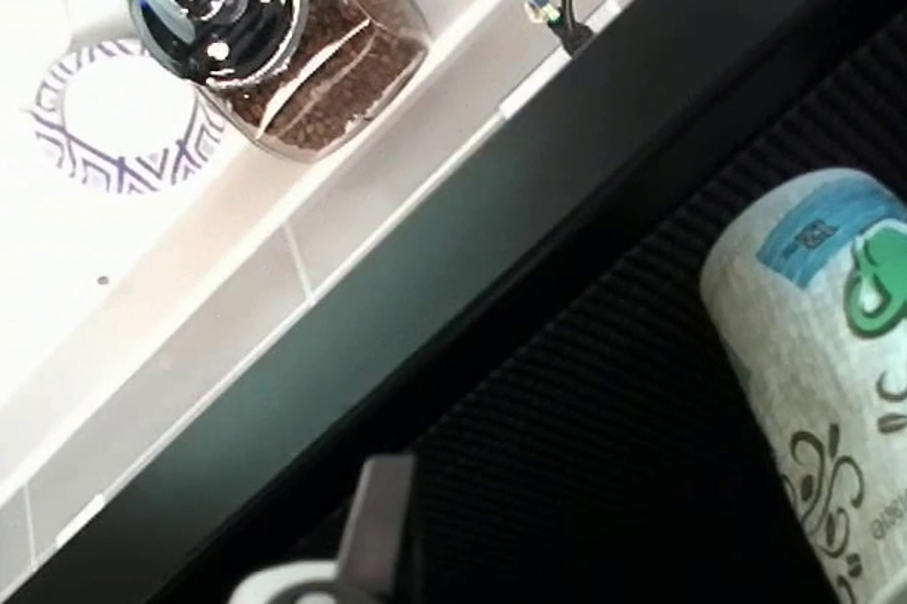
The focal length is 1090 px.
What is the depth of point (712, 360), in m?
0.34
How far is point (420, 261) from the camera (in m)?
0.31
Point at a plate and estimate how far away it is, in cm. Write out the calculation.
Pixel: (126, 126)
Edge pixels: (50, 68), (193, 181)
Span in pixels = √((193 − 50)² + (181 − 68)²) = 182 px
Real span ≈ 15.4 cm
Depth = focal length × real span ÷ span in pixels = 1090 × 15.4 ÷ 182 = 92.2 cm
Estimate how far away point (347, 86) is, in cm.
81.7
